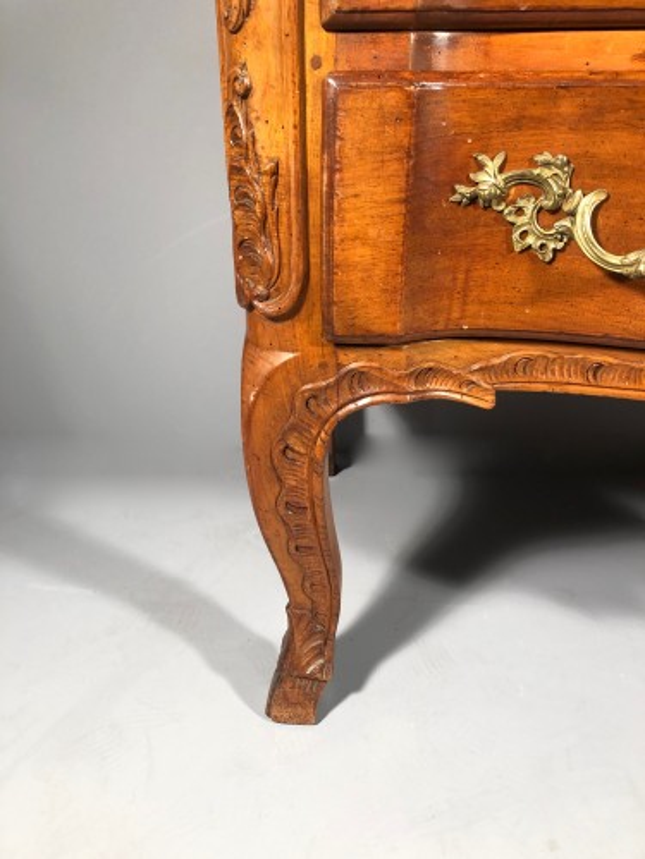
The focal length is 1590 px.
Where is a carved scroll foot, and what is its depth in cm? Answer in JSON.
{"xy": [294, 523], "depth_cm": 112.7}
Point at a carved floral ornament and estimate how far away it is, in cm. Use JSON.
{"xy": [251, 200], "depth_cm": 101.4}
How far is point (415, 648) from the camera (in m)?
1.308
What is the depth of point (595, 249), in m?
0.956
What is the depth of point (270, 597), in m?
1.388
